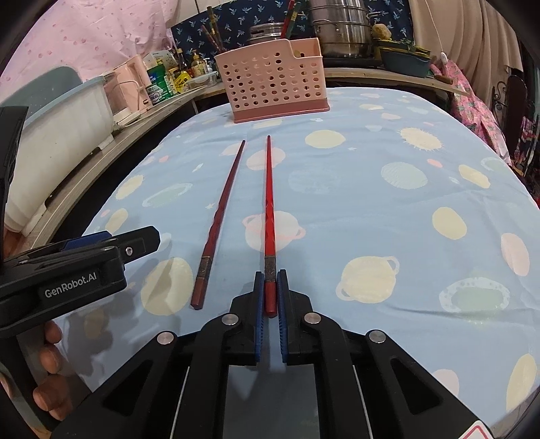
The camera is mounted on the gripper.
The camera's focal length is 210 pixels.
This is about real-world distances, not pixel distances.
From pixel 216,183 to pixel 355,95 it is 397 mm.
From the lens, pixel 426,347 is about 77 mm away.
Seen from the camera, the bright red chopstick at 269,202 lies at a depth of 178 mm.
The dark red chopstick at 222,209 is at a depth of 189 mm.
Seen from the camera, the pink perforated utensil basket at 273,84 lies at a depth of 308 mm.
